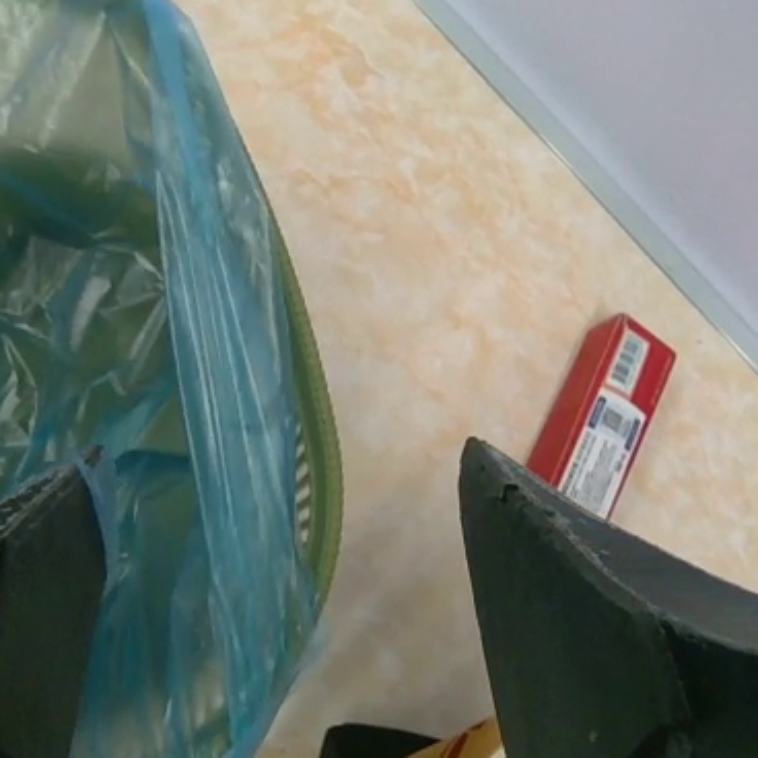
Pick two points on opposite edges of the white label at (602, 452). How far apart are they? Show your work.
Physical size: about 3.6 cm
Opposite edges: (577, 442), (628, 463)
Size in the image = sqrt((628 - 577)^2 + (463 - 442)^2) = 55 px
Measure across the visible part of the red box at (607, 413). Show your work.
Physical size: about 5.9 cm
Opposite edges: (561, 391), (645, 431)
Size in the image = sqrt((645 - 561)^2 + (431 - 391)^2) = 93 px
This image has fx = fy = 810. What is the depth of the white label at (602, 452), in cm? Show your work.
Depth = focal length * physical size / size in the image = 810 * 3.6 / 55 = 53.0 cm
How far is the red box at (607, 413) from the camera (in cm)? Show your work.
Depth = focal length * physical size / size in the image = 810 * 5.9 / 93 = 51.4 cm
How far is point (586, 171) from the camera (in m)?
0.625
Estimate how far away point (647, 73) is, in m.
0.558
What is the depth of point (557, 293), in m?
0.588
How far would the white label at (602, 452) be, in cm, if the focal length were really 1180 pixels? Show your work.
Depth = focal length * physical size / size in the image = 1180 * 3.6 / 55 = 77.2 cm
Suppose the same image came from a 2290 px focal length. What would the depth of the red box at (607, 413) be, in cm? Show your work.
Depth = focal length * physical size / size in the image = 2290 * 5.9 / 93 = 145.3 cm
